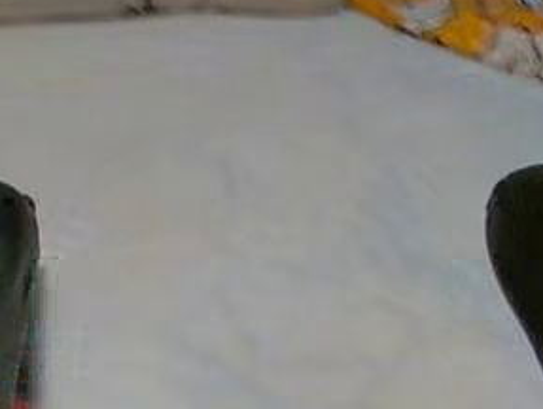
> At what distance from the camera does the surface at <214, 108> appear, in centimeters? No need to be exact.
85 cm
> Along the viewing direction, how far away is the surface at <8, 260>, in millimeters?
88 mm
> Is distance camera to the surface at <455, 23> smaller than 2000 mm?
yes
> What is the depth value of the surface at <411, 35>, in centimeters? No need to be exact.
118 cm
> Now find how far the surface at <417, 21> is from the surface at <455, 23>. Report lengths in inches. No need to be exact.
3 in
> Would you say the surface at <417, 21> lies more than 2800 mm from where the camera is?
no
